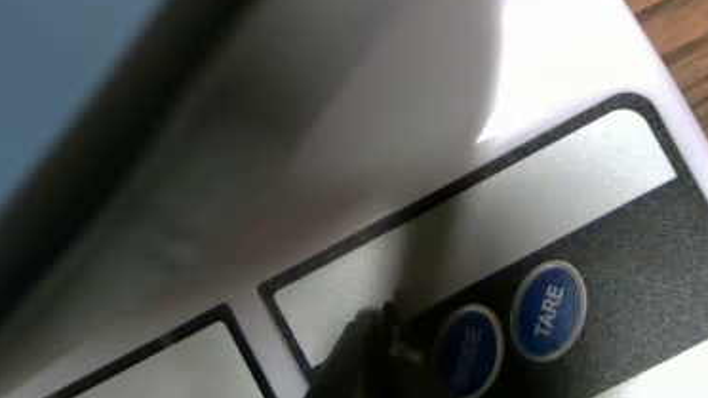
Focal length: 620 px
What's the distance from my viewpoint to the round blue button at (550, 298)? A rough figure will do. around 0.10 m
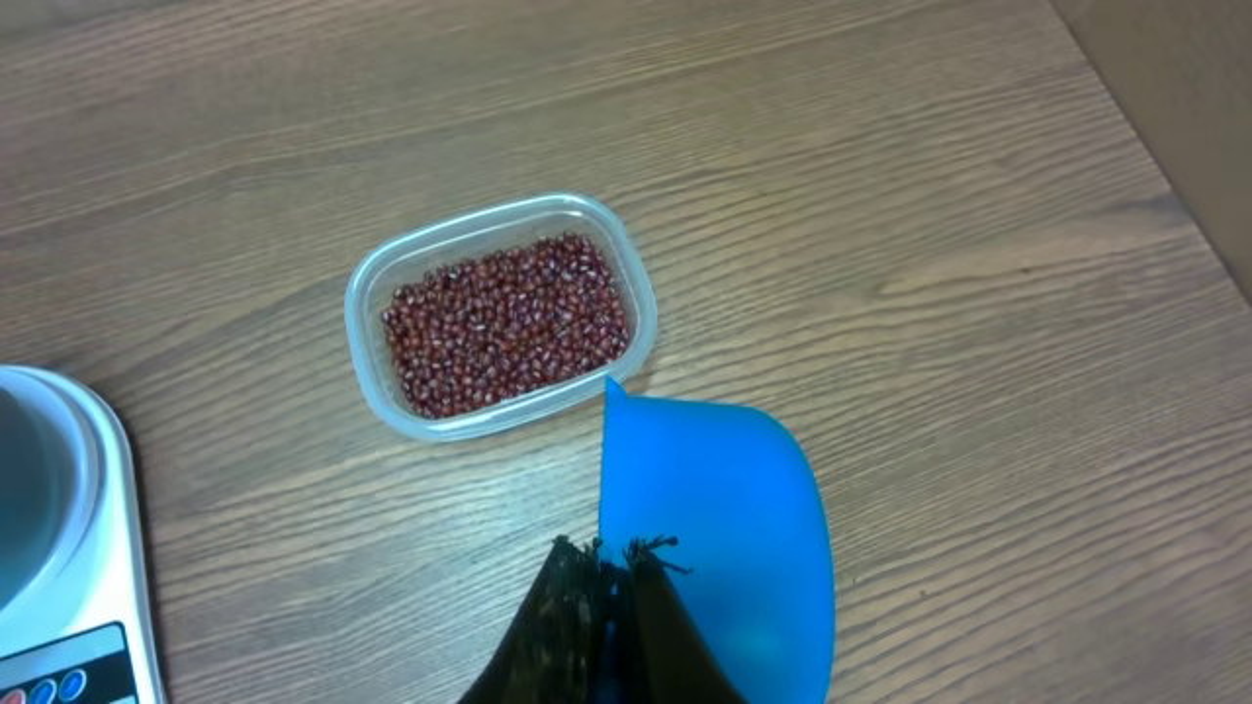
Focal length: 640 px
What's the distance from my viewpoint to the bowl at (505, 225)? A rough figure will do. around 0.36 m
